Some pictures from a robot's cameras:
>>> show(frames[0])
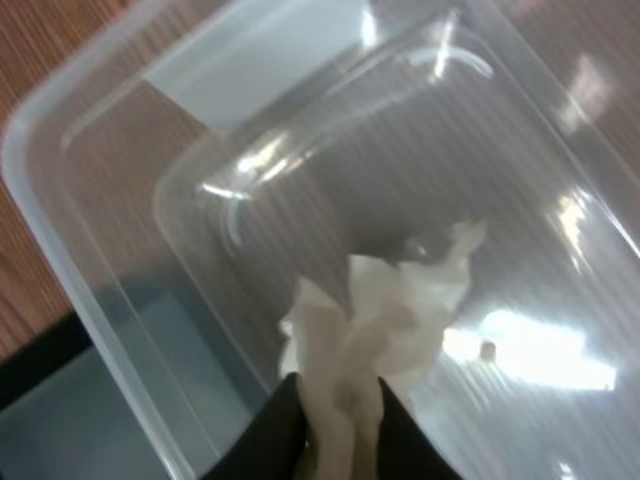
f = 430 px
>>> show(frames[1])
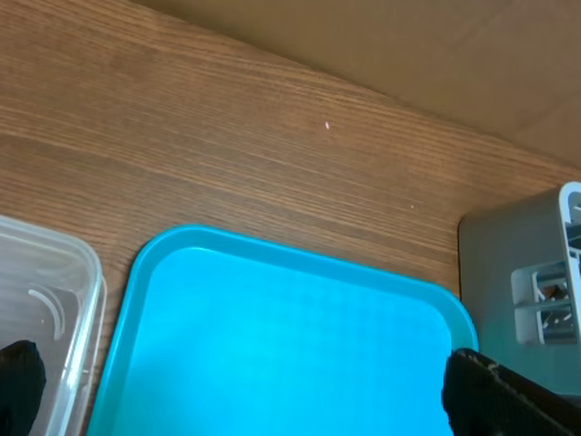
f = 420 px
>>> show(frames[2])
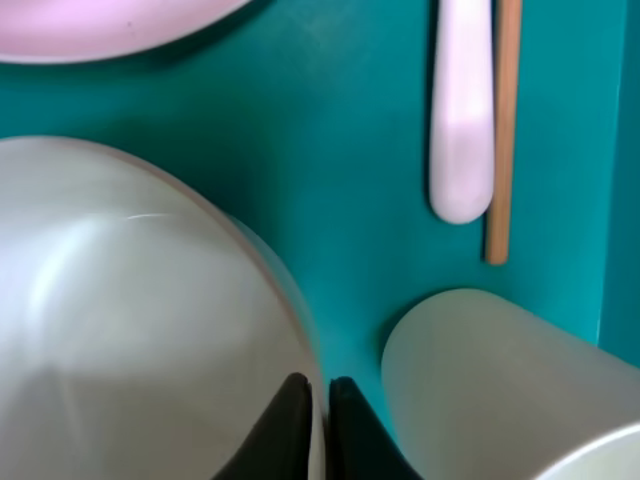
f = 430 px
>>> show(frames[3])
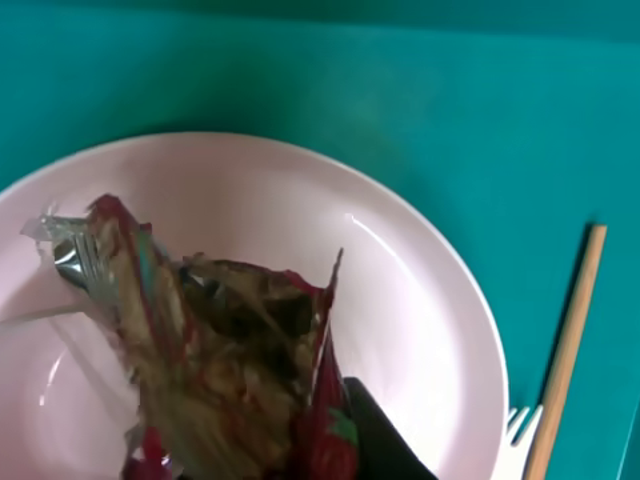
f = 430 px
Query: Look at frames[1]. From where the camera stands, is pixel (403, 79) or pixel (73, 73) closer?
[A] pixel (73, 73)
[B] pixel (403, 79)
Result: [A]
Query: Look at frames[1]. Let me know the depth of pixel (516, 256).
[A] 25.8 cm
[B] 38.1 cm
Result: [B]
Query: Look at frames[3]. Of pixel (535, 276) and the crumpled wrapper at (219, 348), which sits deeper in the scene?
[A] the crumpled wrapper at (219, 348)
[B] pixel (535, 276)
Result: [B]
